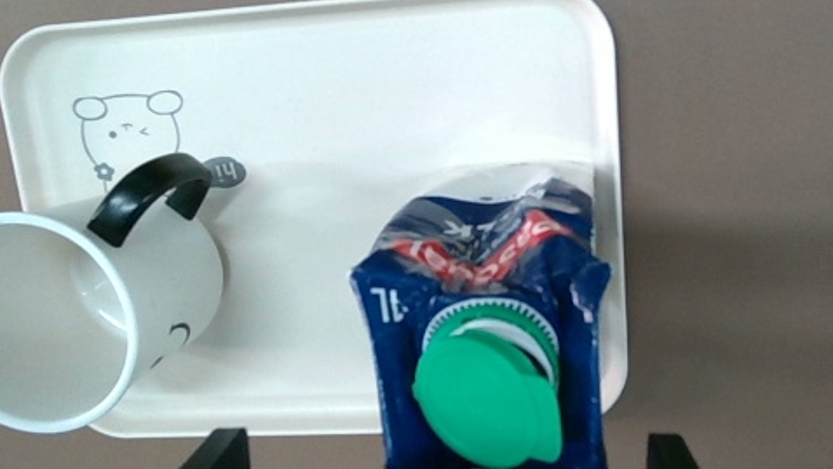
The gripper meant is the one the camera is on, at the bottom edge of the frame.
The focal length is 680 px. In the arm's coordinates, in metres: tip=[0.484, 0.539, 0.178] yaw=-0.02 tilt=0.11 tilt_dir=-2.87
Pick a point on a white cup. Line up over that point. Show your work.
White cup: pixel (63, 302)
Going straight down, the gripper lands at: (468, 407)
Gap right in the image ≈ -0.222 m
Gap up in the image ≈ -0.012 m (measured parallel to the ground, though from here the point appears above the landing spot)
Image right, in the arm's axes = (cos(yaw), sin(yaw)) = (cos(-0.02), sin(-0.02)) = (1.000, -0.020)
Image up, in the arm's axes = (-sin(yaw), cos(yaw)) = (0.020, 1.000)
Move = gap right × image right + gap up × image up = -0.222 × (1.000, -0.020) + (-0.012) × (0.020, 1.000) = (-0.222, -0.008) m
Target = tip + move = (0.484, 0.539) + (-0.222, -0.008) = (0.262, 0.531) m
Length of the move = √((-0.222)² + (-0.008)²) = 0.222 m
Lined up before the move (within 0.02 m)? 0.222 ≥ 0.02, so no
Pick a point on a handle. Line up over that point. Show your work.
Handle: pixel (175, 171)
Going straight down, the gripper lands at: (468, 407)
Gap right in the image ≈ -0.146 m
Gap up in the image ≈ 0.055 m
Image right, in the arm's axes = (cos(yaw), sin(yaw)) = (cos(-0.02), sin(-0.02)) = (1.000, -0.020)
Image up, in the arm's axes = (-sin(yaw), cos(yaw)) = (0.020, 1.000)
Move = gap right × image right + gap up × image up = -0.146 × (1.000, -0.020) + 0.055 × (0.020, 1.000) = (-0.145, 0.058) m
Target = tip + move = (0.484, 0.539) + (-0.145, 0.058) = (0.339, 0.597) m
Length of the move = √((-0.145)² + 0.058²) = 0.156 m
Lined up before the move (within 0.02 m)? 0.156 ≥ 0.02, so no
